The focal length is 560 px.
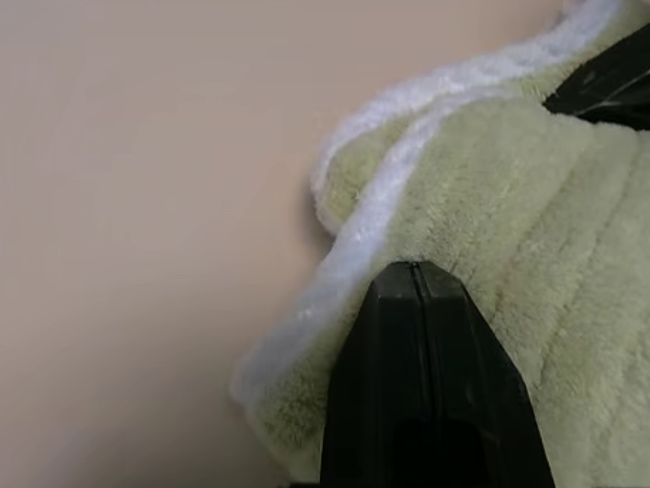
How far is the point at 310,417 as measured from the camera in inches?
5.78

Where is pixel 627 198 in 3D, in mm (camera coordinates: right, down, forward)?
(98, -15, 175)

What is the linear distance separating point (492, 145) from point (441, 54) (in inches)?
1.41

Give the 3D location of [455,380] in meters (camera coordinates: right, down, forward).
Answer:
(0.026, 0.028, 0.113)

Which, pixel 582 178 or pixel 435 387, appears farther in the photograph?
pixel 582 178

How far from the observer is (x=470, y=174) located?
0.598ft

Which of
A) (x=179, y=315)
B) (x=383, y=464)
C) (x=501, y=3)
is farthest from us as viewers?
(x=501, y=3)

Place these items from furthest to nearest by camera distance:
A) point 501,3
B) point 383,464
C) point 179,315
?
point 501,3 > point 179,315 > point 383,464

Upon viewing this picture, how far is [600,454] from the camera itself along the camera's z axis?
0.141 meters

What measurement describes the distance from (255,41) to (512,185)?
0.100m

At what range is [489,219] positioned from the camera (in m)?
0.176

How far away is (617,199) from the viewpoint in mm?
175

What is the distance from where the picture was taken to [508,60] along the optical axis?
0.696 ft

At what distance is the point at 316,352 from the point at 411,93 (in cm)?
10.5

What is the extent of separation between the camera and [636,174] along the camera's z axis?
180 millimetres

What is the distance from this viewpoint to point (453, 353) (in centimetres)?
12.0

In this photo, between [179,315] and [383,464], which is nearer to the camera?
[383,464]

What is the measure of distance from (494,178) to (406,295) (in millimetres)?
64

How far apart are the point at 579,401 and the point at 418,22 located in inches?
5.33

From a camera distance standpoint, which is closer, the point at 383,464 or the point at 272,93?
the point at 383,464

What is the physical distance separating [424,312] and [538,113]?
0.327 feet

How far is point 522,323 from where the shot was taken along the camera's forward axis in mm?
158

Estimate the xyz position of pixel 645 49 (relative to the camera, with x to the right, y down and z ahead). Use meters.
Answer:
(0.089, -0.054, 0.148)
